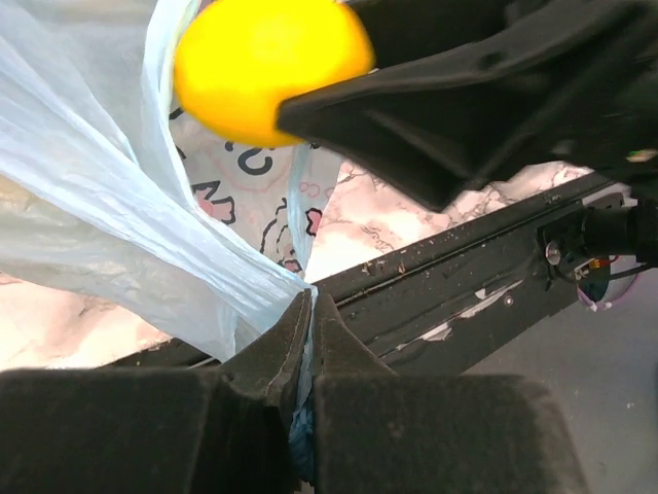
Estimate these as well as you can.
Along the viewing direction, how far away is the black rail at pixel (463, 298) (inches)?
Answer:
17.3 in.
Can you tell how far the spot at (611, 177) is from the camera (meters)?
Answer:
0.174 m.
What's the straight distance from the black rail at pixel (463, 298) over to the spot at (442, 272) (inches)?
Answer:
1.6 in.
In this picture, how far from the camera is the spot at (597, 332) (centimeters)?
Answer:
56.2 cm.
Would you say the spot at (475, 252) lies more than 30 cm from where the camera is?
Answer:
Yes.
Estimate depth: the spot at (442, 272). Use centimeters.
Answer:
42.6 cm.
